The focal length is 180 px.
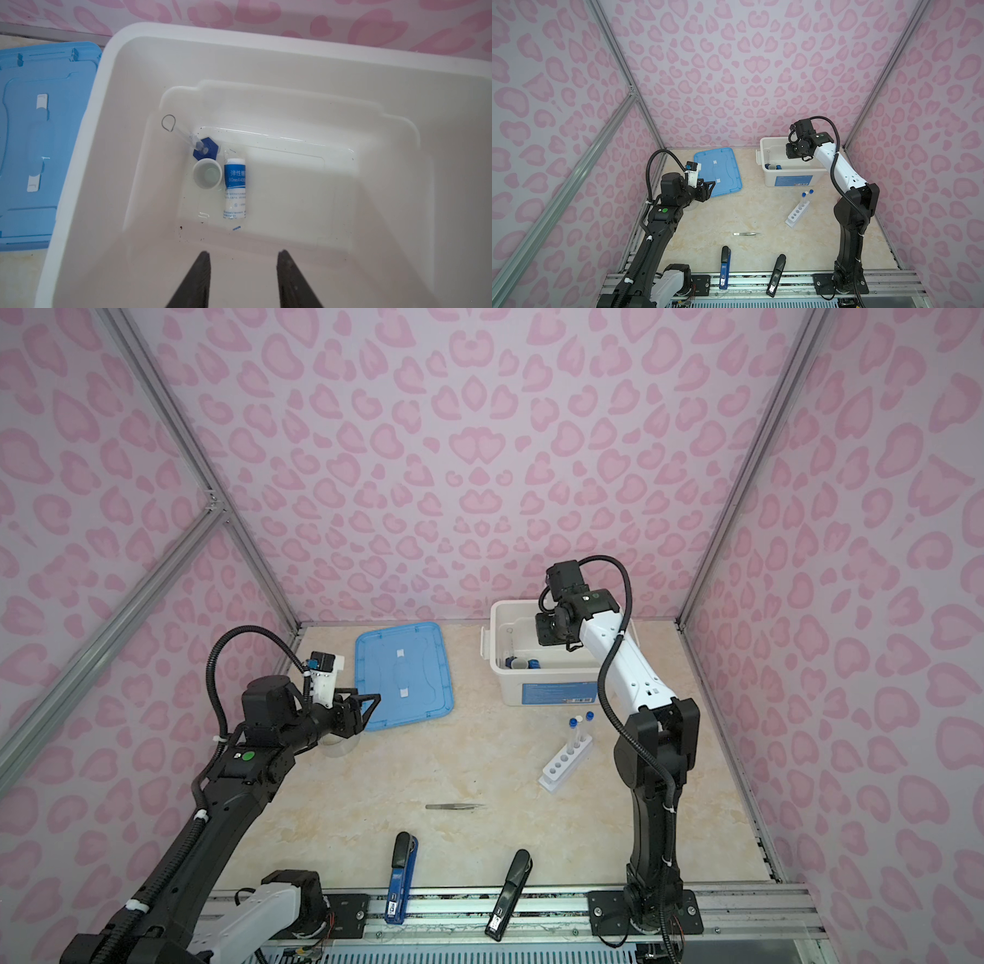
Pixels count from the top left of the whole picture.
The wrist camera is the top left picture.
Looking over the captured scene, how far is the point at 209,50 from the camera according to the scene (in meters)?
0.155

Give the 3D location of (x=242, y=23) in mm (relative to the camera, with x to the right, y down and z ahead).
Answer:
(-6, -197, 299)

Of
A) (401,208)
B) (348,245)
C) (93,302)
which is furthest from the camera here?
(348,245)

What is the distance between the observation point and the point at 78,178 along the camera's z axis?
132mm

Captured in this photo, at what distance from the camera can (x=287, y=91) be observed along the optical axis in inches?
7.59

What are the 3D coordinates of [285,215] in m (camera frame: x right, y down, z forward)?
(0.062, 0.092, 0.288)

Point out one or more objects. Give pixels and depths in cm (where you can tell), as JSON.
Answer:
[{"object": "white-and-blue bottle", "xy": [235, 185], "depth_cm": 26.5}, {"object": "blue-based clear cylinder", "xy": [185, 137]}, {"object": "tiny white cup", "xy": [207, 175], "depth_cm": 27.7}]

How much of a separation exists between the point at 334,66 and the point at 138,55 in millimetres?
169

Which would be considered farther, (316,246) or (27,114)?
(27,114)

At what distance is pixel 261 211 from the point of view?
0.950 feet

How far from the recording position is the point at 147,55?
0.541 ft

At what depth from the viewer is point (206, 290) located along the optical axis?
80 millimetres

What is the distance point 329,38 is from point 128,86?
29.8cm

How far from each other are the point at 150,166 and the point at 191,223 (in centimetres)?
12.4

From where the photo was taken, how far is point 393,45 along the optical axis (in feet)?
0.953

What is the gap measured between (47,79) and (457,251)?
610mm

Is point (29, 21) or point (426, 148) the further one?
point (29, 21)

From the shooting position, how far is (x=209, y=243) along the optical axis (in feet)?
0.926
